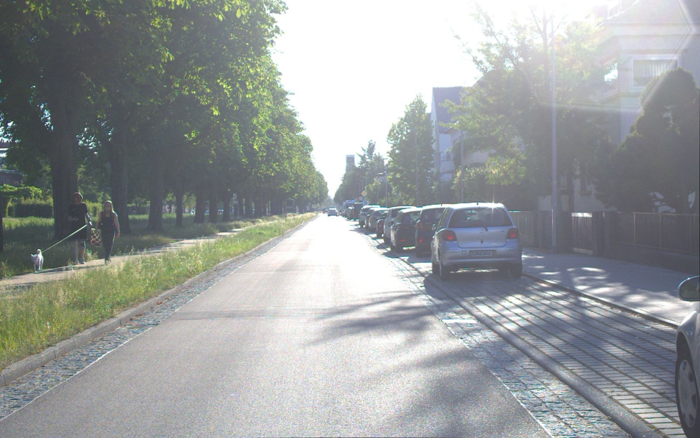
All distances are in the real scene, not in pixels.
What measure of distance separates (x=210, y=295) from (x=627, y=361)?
11.3 m

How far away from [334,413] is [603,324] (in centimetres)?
724

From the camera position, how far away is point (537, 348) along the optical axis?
13224mm

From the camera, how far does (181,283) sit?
23.5m

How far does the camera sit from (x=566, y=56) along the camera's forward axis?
3897 centimetres

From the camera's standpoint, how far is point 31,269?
90.7 ft

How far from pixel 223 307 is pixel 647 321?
676 cm

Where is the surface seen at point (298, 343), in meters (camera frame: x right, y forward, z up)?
(-0.54, 13.68, -1.40)

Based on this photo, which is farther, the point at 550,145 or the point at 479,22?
the point at 479,22

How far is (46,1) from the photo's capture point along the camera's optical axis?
20.8 m

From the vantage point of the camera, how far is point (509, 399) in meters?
9.68

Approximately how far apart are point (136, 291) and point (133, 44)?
9.24 meters

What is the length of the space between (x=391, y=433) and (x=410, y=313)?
9917 millimetres

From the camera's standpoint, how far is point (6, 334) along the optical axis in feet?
41.9

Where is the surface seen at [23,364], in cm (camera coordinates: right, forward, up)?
(-304, 1169, -139)

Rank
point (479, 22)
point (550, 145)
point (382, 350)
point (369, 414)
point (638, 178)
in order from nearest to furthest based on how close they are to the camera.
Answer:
1. point (369, 414)
2. point (382, 350)
3. point (638, 178)
4. point (550, 145)
5. point (479, 22)

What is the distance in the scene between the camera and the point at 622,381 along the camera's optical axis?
414 inches

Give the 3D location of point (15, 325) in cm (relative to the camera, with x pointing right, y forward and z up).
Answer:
(-357, 1344, -118)

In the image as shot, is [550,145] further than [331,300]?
Yes

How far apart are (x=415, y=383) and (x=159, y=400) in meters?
2.19

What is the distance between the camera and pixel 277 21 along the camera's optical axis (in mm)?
38281

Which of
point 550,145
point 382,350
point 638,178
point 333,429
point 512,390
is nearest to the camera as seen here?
point 333,429

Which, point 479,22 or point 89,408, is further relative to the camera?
point 479,22
